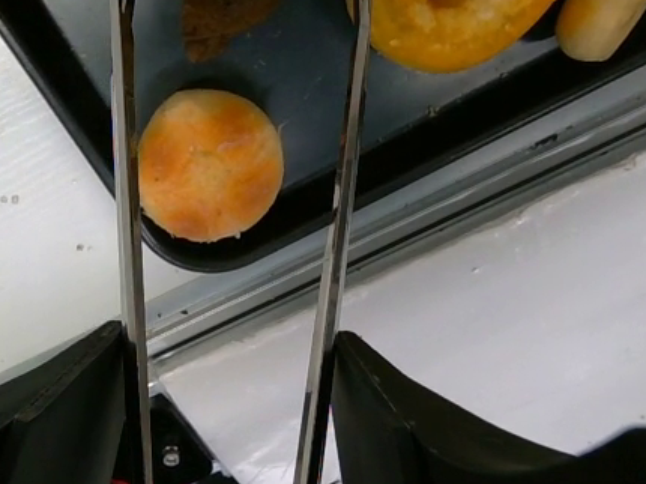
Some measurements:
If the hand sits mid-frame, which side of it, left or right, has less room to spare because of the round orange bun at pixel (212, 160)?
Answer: left
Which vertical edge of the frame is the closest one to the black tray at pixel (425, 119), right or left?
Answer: right
